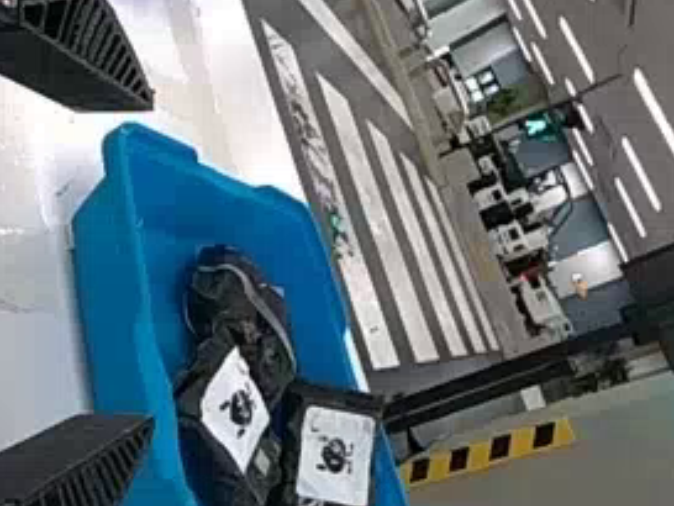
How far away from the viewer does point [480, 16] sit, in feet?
Around 22.4 feet
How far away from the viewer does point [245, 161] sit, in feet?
Around 2.0 feet
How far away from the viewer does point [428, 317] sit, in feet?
Around 13.2 feet
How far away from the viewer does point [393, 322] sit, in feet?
Around 10.7 feet
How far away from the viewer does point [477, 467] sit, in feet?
Around 7.5 feet
